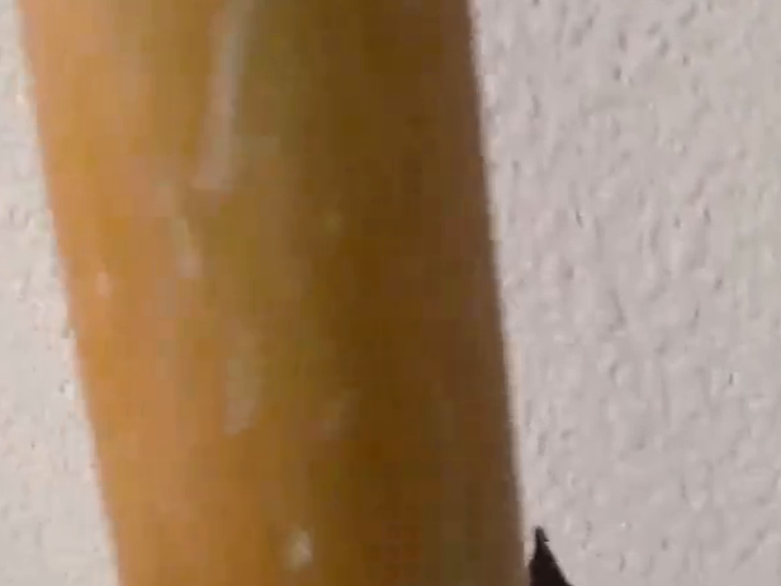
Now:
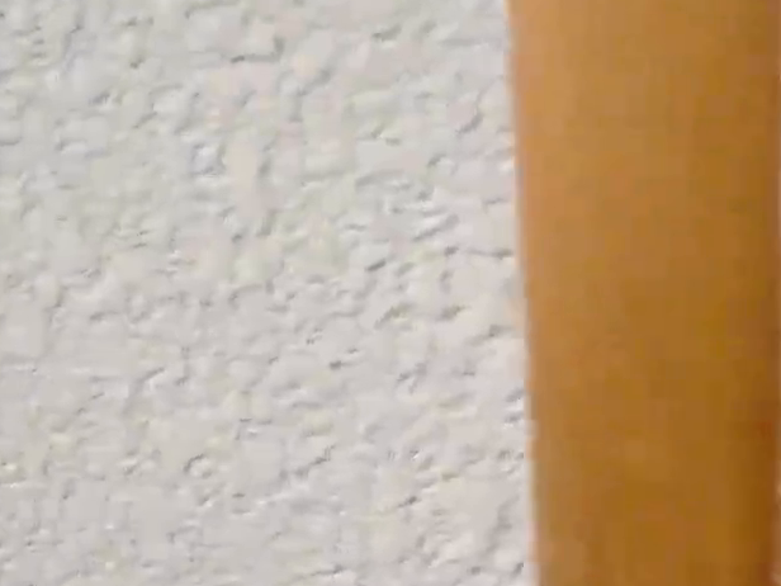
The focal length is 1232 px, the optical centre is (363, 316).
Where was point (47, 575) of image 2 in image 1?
out of view
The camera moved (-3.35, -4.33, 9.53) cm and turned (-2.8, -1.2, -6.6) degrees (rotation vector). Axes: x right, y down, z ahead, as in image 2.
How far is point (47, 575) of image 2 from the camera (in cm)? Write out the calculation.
Match in image 1: out of view, so can't triangulate
Depth by eye ~ 22.6 cm
